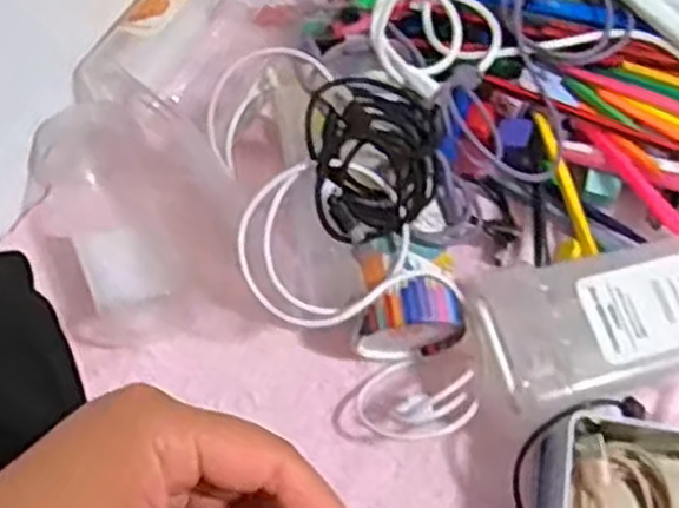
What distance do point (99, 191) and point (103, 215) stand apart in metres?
0.02

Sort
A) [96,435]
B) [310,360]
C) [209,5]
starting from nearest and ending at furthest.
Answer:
[96,435], [310,360], [209,5]

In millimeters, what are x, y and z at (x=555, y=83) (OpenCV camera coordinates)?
(139, -110, 584)

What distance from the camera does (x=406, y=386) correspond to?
1.744 ft

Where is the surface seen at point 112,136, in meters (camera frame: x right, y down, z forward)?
(-0.145, -0.075, 0.586)

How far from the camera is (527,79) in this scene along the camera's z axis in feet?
1.90

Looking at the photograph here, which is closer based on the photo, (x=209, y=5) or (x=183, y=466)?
(x=183, y=466)

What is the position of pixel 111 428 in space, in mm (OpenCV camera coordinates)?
(-64, 49, 261)

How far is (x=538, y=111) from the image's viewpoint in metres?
0.58

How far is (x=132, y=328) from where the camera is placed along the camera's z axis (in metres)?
0.55

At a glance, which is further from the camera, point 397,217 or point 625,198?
point 625,198

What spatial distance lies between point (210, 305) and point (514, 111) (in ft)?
0.75

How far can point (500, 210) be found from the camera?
1.904ft

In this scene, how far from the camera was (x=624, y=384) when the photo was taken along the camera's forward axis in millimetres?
482

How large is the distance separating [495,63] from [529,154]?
63mm

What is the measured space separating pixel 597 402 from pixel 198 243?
9.98 inches

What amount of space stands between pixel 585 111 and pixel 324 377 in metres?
0.23

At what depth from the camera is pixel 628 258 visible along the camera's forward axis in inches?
20.22

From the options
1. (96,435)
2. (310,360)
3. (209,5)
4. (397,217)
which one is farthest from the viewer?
(209,5)

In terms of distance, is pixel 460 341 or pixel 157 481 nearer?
pixel 157 481

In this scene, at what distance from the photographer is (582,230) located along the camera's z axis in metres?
0.56

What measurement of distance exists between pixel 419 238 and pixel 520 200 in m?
0.10

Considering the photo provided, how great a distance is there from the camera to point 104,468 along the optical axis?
0.842 feet
